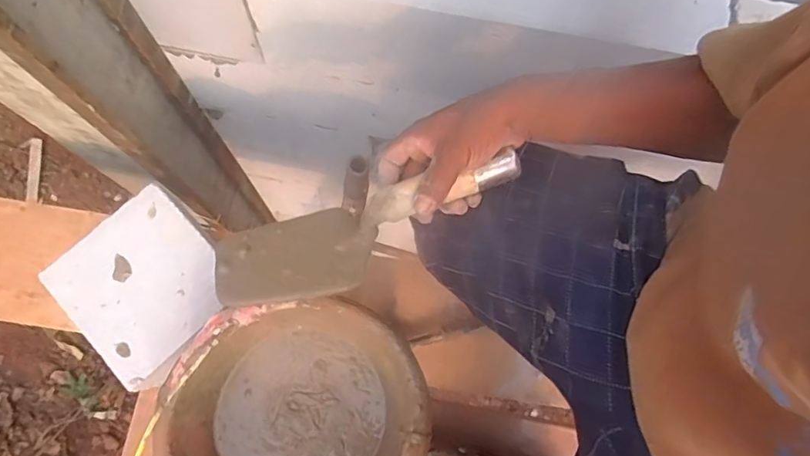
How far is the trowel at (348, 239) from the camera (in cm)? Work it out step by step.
Edges: (215, 270), (520, 171)
Real size: about 30.0 cm
Size in pixels = sqrt((520 - 215)^2 + (270 - 171)^2) = 321 px
Focal length: about 510 px
Depth = focal length * real size / size in pixels = 510 * 30.0 / 321 = 47.7 cm
